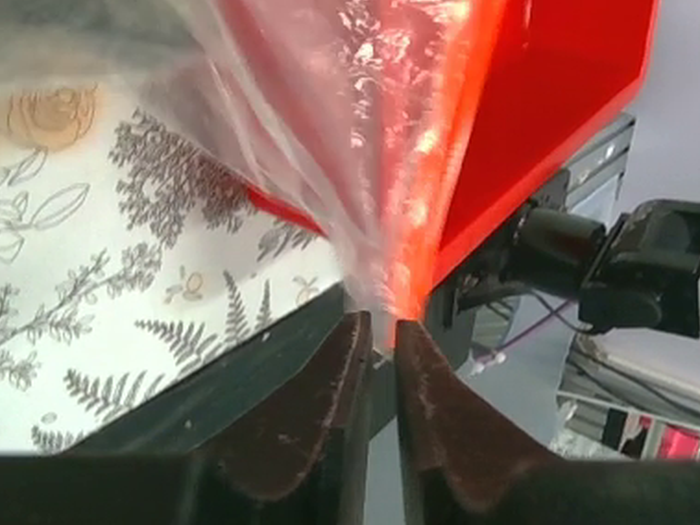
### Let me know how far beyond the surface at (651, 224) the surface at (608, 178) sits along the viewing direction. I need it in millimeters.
Close to 275 mm.

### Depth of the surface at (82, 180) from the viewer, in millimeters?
Looks like 220 mm.

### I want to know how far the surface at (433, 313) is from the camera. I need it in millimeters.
It's about 467 mm away.

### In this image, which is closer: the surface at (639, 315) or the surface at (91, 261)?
Should be the surface at (91, 261).

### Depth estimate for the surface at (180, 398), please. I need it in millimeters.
Its depth is about 287 mm.

